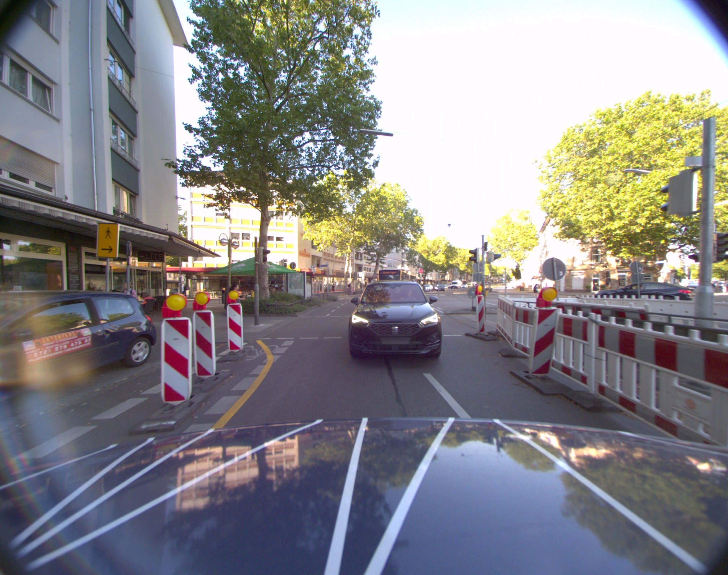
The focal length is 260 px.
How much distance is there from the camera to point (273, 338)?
8.14 m

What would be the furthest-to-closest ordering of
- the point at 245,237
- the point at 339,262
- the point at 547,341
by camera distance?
the point at 339,262, the point at 245,237, the point at 547,341

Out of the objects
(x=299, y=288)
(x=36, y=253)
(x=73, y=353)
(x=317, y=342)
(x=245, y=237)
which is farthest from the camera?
(x=245, y=237)

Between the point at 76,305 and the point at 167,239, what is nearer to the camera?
the point at 76,305

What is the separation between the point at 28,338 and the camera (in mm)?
3913

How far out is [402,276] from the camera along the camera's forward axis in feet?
85.5

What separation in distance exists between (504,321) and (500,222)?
61476 millimetres

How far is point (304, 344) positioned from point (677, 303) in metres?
22.7

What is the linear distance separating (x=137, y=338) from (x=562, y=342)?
7.34 metres

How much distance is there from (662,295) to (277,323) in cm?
2321

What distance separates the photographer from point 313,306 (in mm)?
16702

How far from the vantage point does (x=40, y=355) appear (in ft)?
11.3

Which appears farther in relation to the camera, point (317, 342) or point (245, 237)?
point (245, 237)

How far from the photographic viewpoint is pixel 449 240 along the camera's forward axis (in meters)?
78.3

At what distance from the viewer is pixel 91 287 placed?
1083 cm

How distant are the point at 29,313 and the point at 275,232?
31765mm

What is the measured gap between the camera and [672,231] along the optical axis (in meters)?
28.8

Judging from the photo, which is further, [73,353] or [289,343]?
[289,343]

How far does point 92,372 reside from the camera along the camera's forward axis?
4137 mm

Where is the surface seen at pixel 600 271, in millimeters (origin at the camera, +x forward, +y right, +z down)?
(39972, 36743, -2985)

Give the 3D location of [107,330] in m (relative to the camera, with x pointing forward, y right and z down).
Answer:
(4.41, -4.46, 0.69)

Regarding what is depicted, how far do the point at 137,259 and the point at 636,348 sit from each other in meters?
18.6

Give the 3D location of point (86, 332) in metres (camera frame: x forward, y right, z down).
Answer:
(4.10, -4.46, 0.67)
